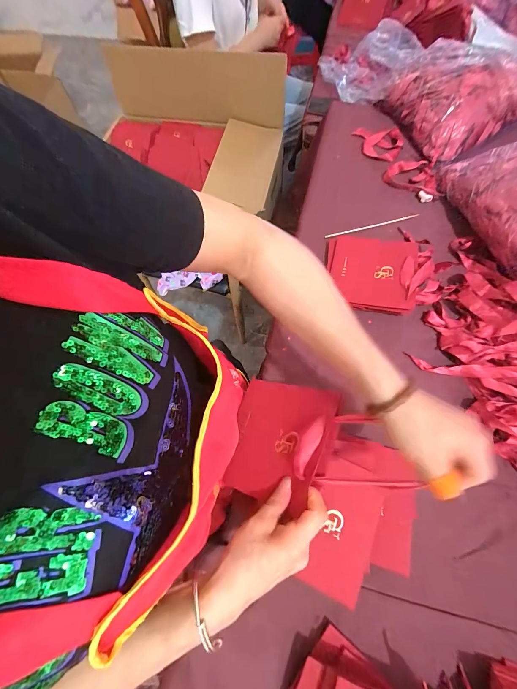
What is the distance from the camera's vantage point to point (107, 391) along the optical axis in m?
0.156

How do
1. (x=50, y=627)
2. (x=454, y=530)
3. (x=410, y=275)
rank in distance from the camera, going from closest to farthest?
(x=50, y=627) < (x=454, y=530) < (x=410, y=275)

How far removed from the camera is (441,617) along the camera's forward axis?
0.346m

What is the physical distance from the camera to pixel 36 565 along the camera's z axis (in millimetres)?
134

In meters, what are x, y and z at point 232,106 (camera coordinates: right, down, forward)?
(-0.101, -0.910, 1.080)

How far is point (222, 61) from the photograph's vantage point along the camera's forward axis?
903 mm

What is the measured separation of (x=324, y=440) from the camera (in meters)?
0.308

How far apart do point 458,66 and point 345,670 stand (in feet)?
3.332

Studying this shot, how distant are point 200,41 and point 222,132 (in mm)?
279

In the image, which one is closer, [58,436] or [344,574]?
[58,436]

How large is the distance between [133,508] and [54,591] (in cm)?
4.4

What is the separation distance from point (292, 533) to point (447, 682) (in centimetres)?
28.6

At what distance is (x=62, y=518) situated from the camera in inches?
5.52

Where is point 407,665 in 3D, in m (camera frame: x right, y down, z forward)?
(0.171, 0.369, 0.324)

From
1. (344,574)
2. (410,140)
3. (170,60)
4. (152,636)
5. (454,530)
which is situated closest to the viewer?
(152,636)

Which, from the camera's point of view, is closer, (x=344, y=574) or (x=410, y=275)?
(x=344, y=574)

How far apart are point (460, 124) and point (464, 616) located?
2.746 ft

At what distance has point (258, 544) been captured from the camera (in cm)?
25.3

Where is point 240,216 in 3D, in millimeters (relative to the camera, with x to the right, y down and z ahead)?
(-16, -119, 262)

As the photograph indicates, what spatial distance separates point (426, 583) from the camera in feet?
1.171

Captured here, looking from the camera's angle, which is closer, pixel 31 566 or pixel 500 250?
pixel 31 566

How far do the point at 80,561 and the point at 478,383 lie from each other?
0.518 m

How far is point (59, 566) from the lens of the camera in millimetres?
136
